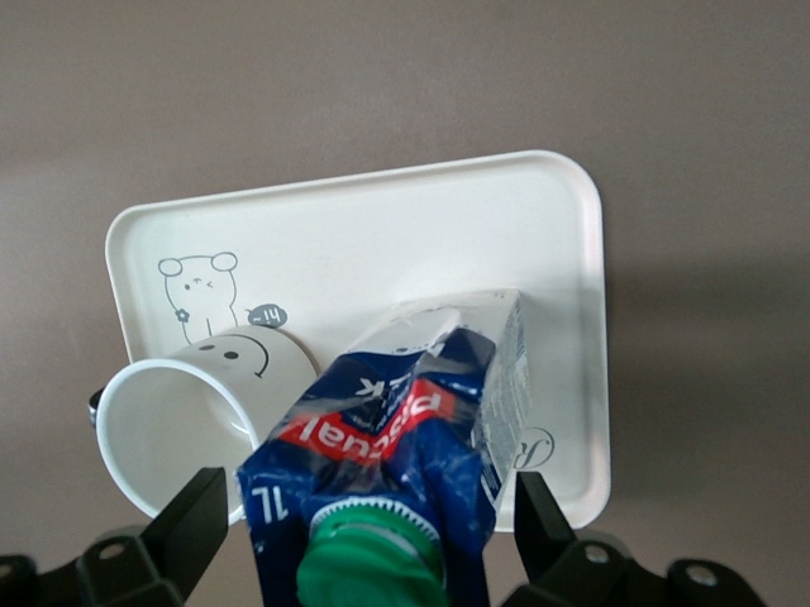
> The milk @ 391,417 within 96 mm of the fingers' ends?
yes
